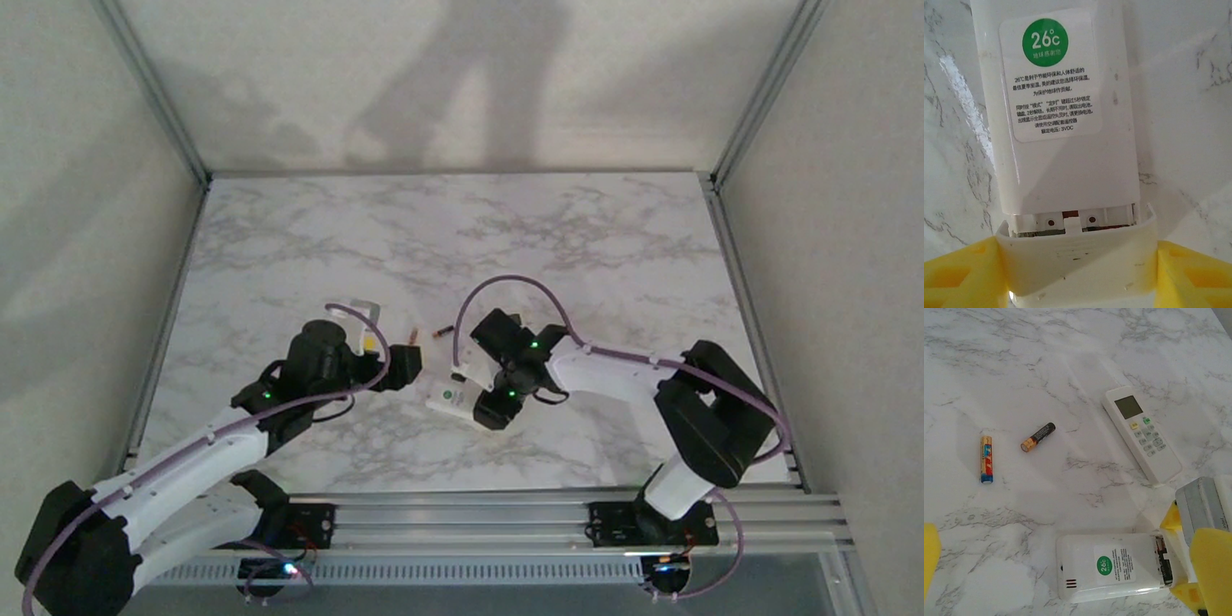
The forward distance from the fingertips along the gripper's pointing direction to the remote control at (1112,568) is 3.0 inches.
From the hand's current position, the remote control at (1112,568) is to the right.
